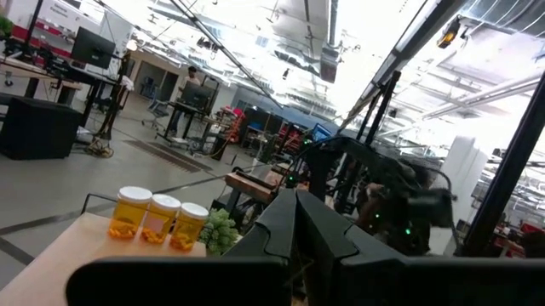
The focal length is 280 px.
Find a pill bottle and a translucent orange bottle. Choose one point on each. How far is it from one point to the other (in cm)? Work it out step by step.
Pill bottle: pixel (133, 195), depth ≈ 39.3 cm
Translucent orange bottle: pixel (193, 212), depth ≈ 42.0 cm
Difference in the image plane ≈ 8.5 cm
Depth difference = 42.0 - 39.3 = 2.7 cm
Distance = √(difference in the image plane² + depth difference²) = √(8.5² + 2.7²) = 8.9 cm
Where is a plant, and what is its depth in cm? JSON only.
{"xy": [218, 236], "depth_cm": 63.3}
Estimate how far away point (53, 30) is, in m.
3.93
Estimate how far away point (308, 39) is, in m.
4.93
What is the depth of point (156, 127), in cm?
592.7
